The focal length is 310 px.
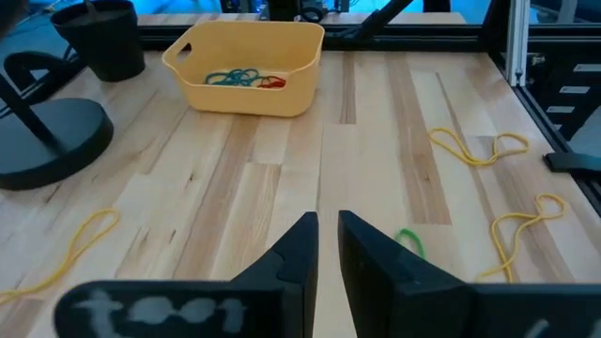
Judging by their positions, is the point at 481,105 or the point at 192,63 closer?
the point at 481,105

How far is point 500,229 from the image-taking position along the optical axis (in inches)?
11.41

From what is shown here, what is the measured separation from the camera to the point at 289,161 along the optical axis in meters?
0.366

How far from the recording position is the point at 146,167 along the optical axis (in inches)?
14.49

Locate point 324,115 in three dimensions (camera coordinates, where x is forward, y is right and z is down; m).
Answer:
(0.425, 0.030, -0.079)

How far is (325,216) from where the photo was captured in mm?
309

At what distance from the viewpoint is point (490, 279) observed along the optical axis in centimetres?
25.7

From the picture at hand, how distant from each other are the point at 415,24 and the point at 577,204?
42.4 cm

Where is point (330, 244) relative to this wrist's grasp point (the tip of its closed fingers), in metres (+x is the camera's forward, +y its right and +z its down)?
(0.177, 0.016, 0.049)

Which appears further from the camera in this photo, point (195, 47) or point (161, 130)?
point (195, 47)

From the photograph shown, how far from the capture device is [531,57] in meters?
0.533

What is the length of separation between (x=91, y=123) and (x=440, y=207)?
17.14 inches

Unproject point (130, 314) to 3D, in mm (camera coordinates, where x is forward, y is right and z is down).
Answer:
(36, -20, 17)

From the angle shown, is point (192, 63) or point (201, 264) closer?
point (201, 264)

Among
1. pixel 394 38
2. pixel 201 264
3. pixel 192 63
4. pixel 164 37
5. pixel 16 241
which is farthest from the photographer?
pixel 164 37

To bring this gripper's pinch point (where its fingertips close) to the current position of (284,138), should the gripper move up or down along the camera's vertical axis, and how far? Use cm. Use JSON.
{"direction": "up", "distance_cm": 6.3}

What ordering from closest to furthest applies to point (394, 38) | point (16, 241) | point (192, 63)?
point (16, 241) < point (192, 63) < point (394, 38)

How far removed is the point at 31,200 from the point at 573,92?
858 mm

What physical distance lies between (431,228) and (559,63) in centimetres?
47.3

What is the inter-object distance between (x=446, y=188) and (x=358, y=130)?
5.14 inches

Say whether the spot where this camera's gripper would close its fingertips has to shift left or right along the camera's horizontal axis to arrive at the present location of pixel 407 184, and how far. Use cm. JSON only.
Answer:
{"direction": "right", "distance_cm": 10.4}

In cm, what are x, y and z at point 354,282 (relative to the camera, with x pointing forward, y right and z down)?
(8.4, 1.4, 3.1)

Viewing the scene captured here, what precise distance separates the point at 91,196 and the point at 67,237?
0.052 m

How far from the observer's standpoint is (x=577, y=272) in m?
0.258

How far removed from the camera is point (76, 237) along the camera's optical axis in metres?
0.303

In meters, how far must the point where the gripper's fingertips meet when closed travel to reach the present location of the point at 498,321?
0.074

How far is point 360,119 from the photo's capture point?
417 millimetres
